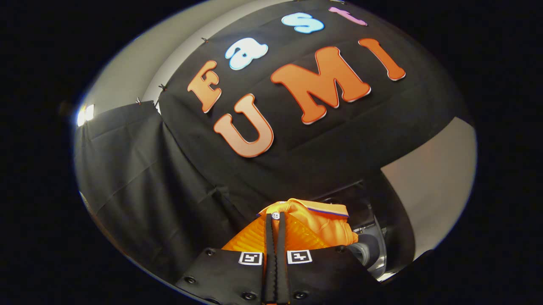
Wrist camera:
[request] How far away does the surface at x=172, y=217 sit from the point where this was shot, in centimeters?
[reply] 53.4 centimeters
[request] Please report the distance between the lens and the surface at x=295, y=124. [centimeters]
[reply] 62.0 centimeters
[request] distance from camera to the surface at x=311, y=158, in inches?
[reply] 26.4 inches
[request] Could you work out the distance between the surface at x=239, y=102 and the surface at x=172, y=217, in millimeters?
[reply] 807 millimeters
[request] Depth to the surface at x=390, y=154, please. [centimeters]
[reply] 54.0 centimeters
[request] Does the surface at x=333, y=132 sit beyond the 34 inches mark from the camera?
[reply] no
